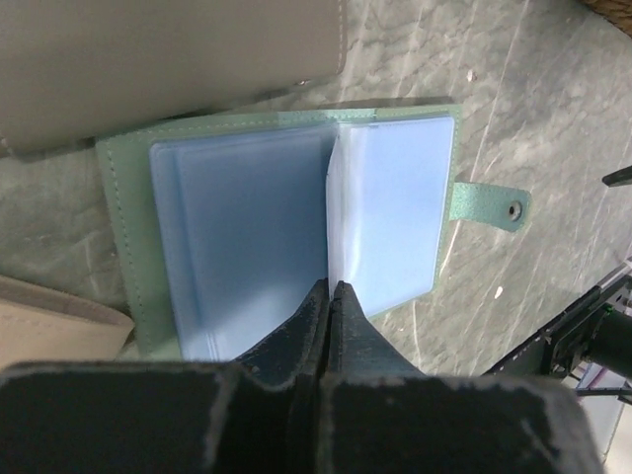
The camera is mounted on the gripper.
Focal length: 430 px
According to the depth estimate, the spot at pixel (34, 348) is 0.113 meters from the camera.
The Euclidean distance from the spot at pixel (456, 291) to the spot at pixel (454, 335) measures 0.035 meters.
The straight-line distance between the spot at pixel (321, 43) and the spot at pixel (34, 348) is 0.118 meters.
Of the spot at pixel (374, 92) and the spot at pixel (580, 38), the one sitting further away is the spot at pixel (580, 38).
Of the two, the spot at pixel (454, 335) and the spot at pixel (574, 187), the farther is the spot at pixel (574, 187).
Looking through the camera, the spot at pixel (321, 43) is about 0.137 meters away.
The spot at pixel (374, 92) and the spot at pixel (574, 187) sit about 0.234 meters from each other.
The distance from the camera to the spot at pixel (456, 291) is 0.266 meters.
